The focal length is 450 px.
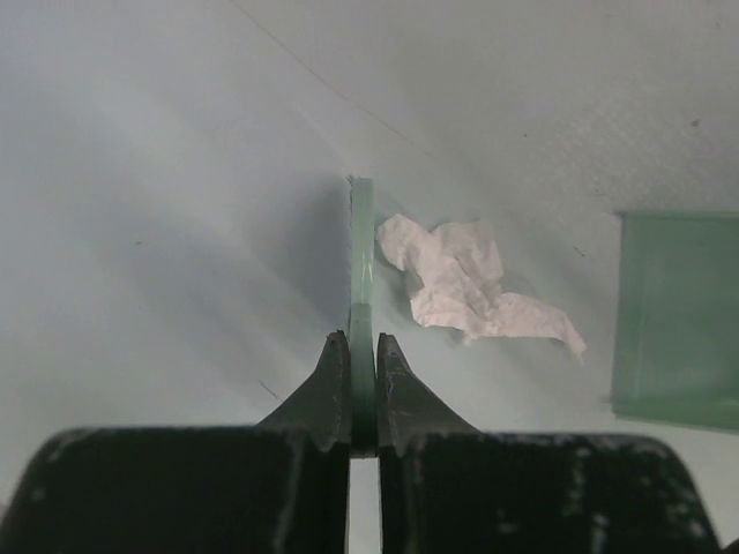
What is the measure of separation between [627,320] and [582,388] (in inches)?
2.23

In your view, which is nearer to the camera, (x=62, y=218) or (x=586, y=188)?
(x=586, y=188)

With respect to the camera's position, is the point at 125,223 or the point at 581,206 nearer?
the point at 581,206

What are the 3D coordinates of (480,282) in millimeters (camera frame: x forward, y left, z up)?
(310, -74, -1)

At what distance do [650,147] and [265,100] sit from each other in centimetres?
25.3

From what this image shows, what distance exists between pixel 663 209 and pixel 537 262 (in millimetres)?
86

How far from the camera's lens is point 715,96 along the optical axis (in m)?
0.277

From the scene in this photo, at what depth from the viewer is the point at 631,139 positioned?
0.286m

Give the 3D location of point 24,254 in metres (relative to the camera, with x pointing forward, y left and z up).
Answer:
(0.335, 0.262, 0.020)

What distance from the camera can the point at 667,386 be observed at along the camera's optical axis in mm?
312

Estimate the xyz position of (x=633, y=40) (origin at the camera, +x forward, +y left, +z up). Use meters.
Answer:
(0.276, -0.161, 0.148)

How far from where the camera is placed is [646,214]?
0.293m

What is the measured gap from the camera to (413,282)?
1.030 feet

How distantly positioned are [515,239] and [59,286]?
13.24 inches

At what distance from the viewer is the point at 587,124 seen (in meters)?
0.287

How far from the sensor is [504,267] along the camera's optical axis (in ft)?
1.008

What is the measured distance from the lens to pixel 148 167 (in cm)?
31.6

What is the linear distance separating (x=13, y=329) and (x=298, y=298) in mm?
229

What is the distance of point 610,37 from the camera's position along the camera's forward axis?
277mm

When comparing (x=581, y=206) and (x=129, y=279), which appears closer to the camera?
(x=581, y=206)

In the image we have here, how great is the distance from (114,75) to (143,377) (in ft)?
0.719
